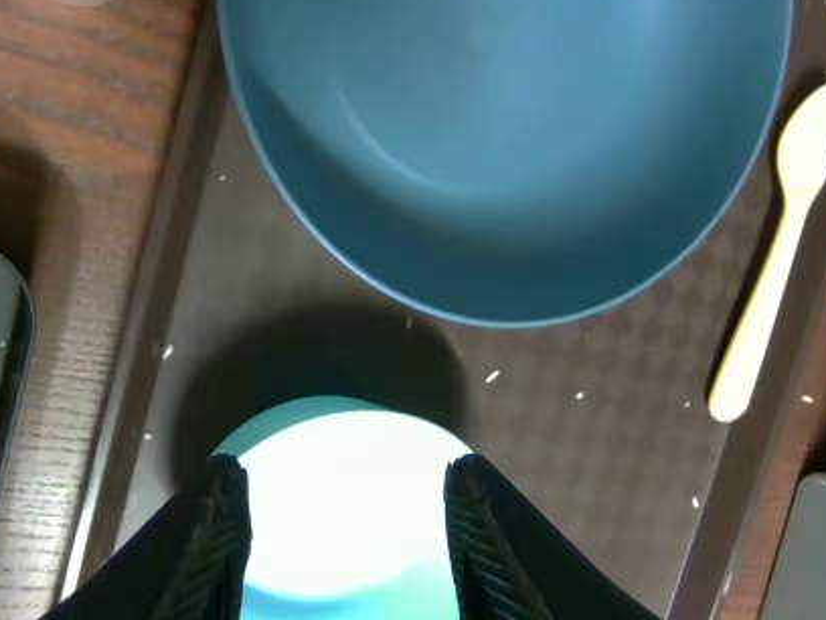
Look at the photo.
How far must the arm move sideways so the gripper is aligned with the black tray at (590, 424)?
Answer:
Something like 11.1 centimetres to the right.
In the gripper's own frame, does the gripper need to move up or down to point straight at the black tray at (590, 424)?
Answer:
Go down.
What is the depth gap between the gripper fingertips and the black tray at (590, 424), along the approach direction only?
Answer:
The black tray at (590, 424): 15.8 centimetres.
